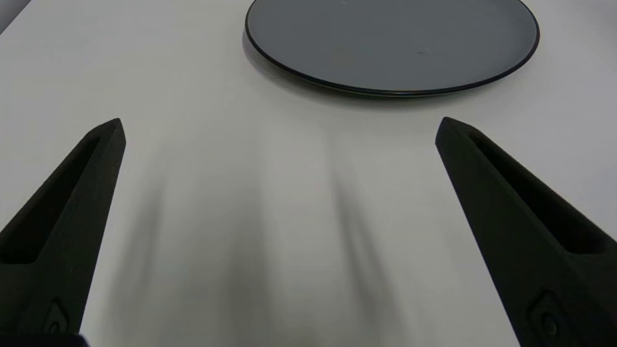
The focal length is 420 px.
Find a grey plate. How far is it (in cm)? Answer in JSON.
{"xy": [393, 29], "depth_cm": 34.9}
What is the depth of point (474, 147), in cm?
10.5
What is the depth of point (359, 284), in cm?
19.2
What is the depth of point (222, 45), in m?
0.368
